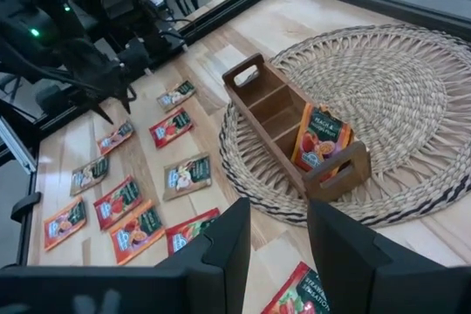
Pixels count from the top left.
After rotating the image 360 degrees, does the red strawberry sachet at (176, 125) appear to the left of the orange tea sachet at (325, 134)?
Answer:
yes
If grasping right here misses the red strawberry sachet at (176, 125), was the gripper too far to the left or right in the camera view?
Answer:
right
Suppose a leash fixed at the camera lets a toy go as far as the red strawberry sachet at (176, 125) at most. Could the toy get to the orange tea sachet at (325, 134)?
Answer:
yes
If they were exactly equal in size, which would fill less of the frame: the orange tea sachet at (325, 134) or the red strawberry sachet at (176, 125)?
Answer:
the red strawberry sachet
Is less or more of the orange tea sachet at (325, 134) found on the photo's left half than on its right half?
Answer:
less
